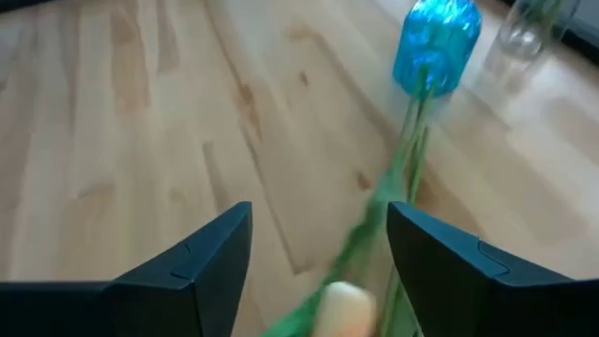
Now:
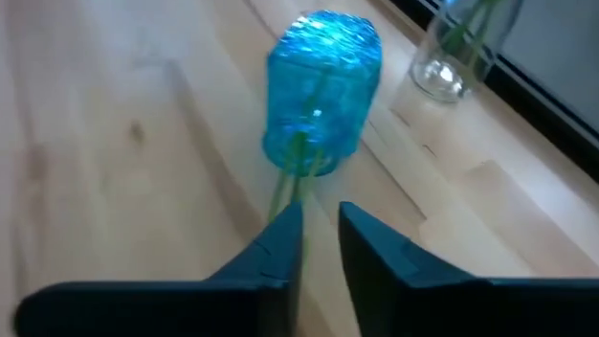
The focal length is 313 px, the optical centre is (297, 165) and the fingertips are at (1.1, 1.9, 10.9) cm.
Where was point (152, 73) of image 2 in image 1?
[305, 41]
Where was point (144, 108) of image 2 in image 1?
[304, 62]
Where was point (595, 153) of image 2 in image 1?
out of view
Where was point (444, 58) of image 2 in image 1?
[527, 25]
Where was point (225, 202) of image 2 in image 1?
[369, 118]
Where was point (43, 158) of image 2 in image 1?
[249, 92]
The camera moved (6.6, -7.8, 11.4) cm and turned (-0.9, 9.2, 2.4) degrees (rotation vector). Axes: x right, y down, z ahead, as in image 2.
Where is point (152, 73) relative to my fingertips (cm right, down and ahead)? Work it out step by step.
Same point in image 1: (305, 41)
Lens distortion: small
Corrected for the turn = (305, 41) rotated by (0.9, -9.2, -2.4) degrees = (249, 35)
Parallax in x = 249 - 152 = 97 px
Pixels from centre = 249 - 297 = -48 px
Depth = (focal length × move right - pixels from centre × move ahead) / parallax = (313 × 6.6 - (-48) × 11.4) / 97 = (2065.8 - (-547.2)) / 97 = 2613 / 97 = 26.9 cm
Right of the camera = (x - centre x) × depth / focal length = (152 - 297) × 26.9 / 313 = -12.5 cm
Down from the camera = (y - centre y) × depth / focal length = (73 - 165) × 26.9 / 313 = -7.9 cm
From the fingertips = (right, down, depth) - fingertips = (-12.5, -7.9, 26.9) - (1.1, 1.9, 10.9) = (-13.6, -9.8, 16.0) cm
Between the fingers? no
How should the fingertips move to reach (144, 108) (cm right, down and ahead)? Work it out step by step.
Same point in image 1: (304, 62)
Lens distortion: small
Corrected for the turn = (304, 62) rotated by (0.9, -9.2, -2.4) degrees = (249, 56)
Parallax in x = 249 - 144 = 105 px
Pixels from centre = 249 - 297 = -48 px
Depth = (focal length × move right - pixels from centre × move ahead) / parallax = (313 × 6.6 - (-48) × 11.4) / 105 = (2065.8 - (-547.2)) / 105 = 2613 / 105 = 24.9 cm
Right of the camera ≈ -12.4 cm
Down from the camera ≈ -4.6 cm
From the fingertips = (right, down, depth) - fingertips = (-12.4, -4.6, 24.9) - (1.1, 1.9, 10.9) = (-13.5, -6.5, 14.0) cm
Between the fingers? no
